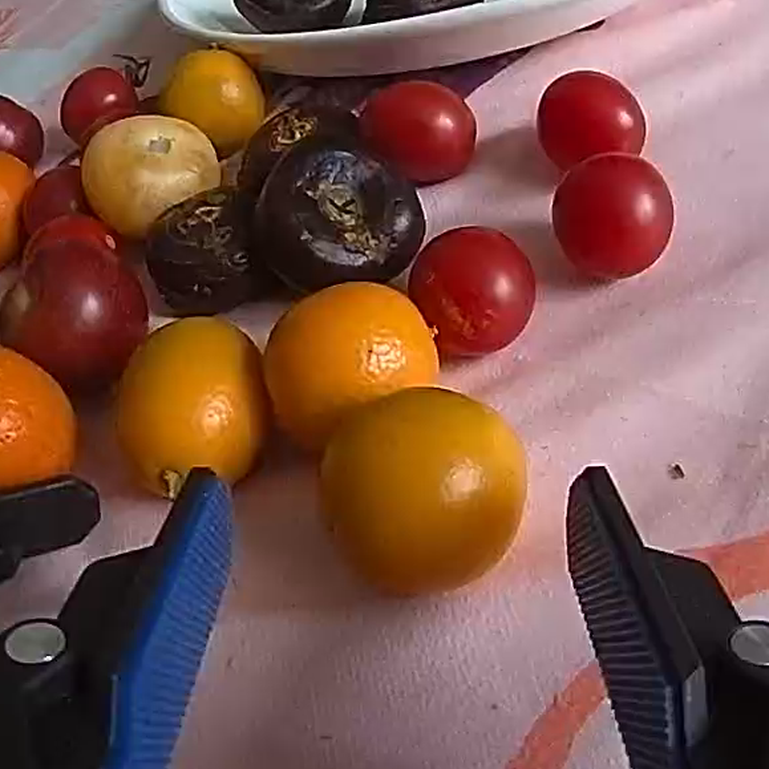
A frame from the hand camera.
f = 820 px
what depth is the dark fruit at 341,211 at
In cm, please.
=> 20.4
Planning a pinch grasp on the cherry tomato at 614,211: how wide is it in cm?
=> 2.8
